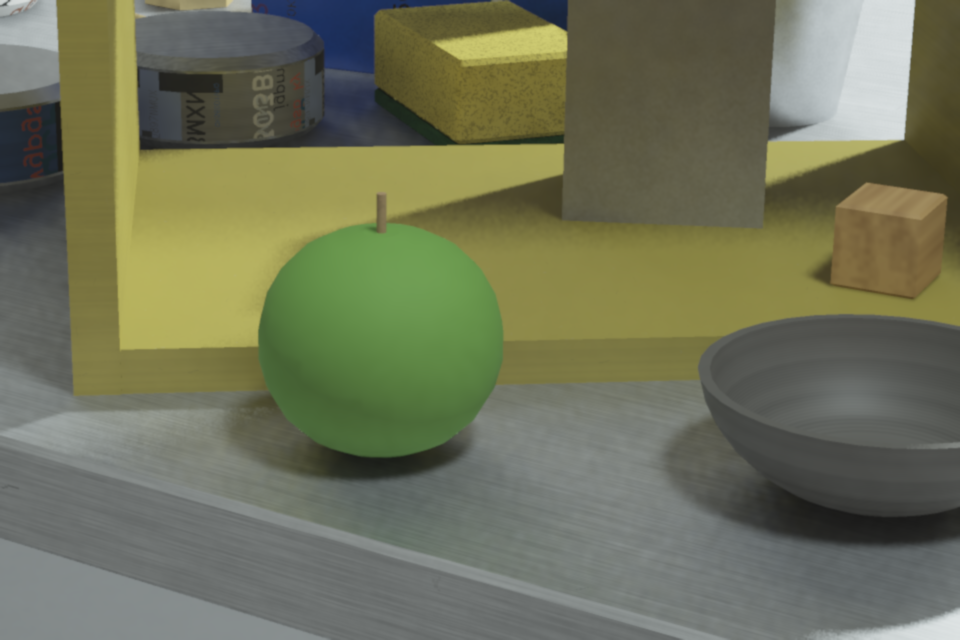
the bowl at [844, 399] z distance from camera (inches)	25
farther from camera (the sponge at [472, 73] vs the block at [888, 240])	sponge
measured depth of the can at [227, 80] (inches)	34
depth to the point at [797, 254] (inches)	29
